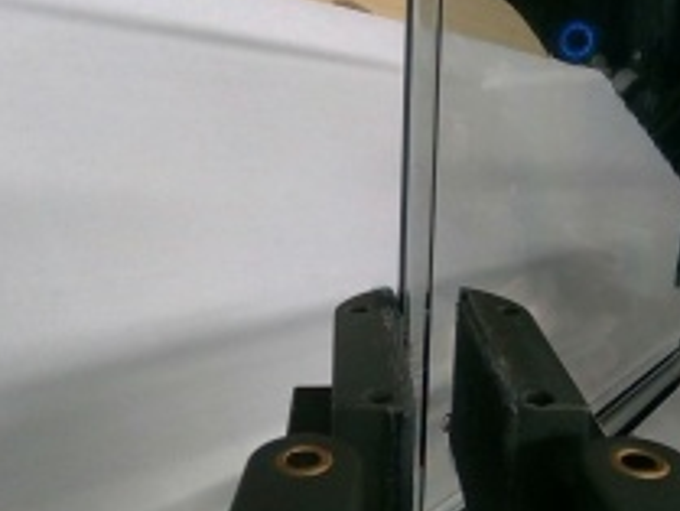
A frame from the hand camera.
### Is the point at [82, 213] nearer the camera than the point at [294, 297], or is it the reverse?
The point at [82, 213]

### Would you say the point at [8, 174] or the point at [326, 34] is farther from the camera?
The point at [326, 34]

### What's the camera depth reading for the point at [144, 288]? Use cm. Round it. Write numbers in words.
Sixteen centimetres

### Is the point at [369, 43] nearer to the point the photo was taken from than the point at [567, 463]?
No

